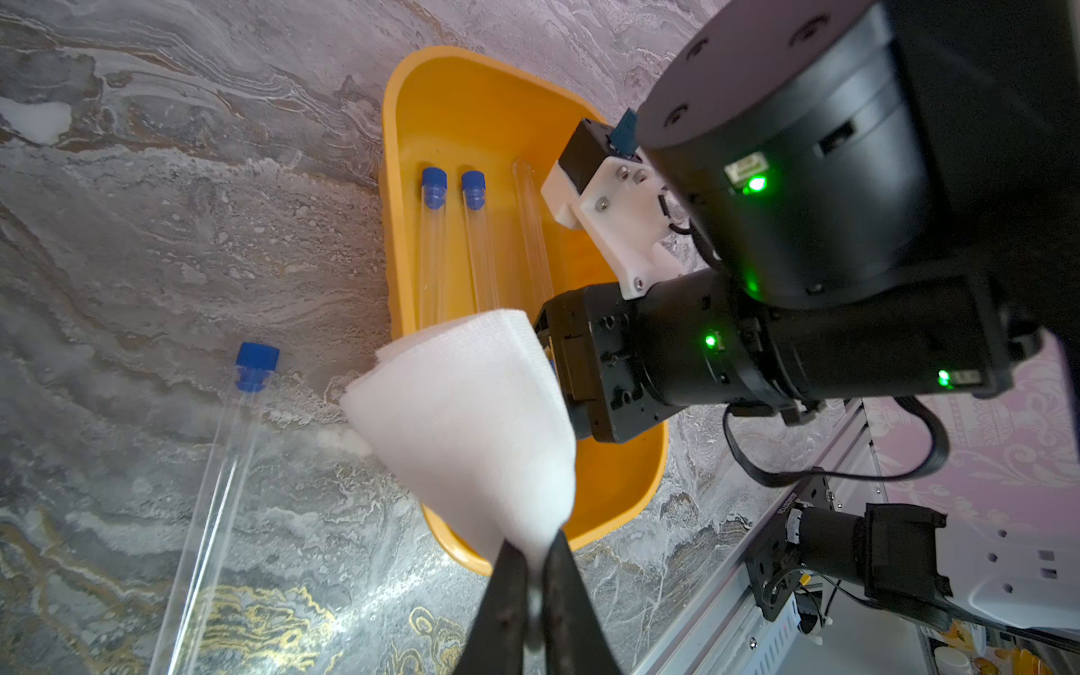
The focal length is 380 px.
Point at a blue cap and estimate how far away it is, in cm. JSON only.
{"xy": [256, 357], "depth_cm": 17.5}
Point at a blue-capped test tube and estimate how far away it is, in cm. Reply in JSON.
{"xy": [474, 188], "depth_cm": 25.0}
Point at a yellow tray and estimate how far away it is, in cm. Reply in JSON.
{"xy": [470, 113], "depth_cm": 23.9}
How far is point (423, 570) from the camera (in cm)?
21.3
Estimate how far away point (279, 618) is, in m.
0.18
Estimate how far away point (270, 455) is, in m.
0.18
